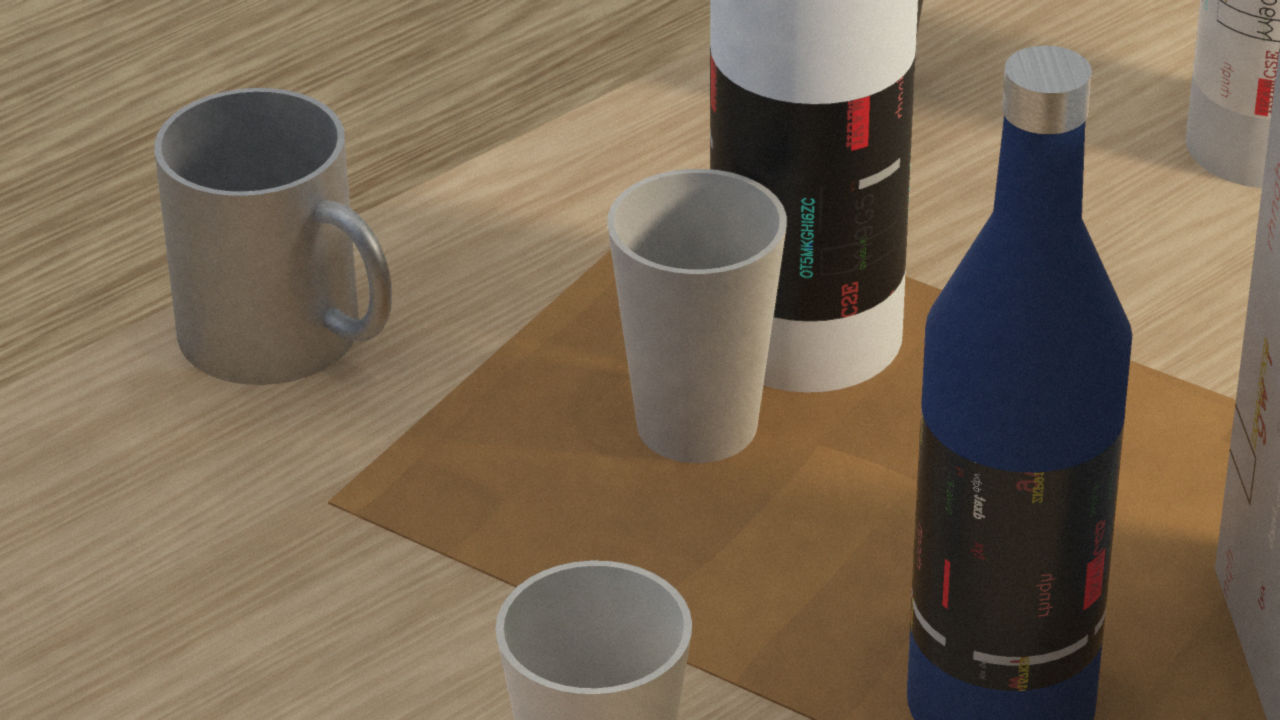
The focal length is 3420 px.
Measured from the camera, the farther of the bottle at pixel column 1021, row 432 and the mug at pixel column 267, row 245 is the mug.
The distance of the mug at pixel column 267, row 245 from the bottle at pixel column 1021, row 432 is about 40 cm.
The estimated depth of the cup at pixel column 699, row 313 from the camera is 143 cm.
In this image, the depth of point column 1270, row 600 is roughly 134 cm.
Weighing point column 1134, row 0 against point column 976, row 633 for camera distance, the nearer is point column 976, row 633.
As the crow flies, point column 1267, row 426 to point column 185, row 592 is 45 cm.
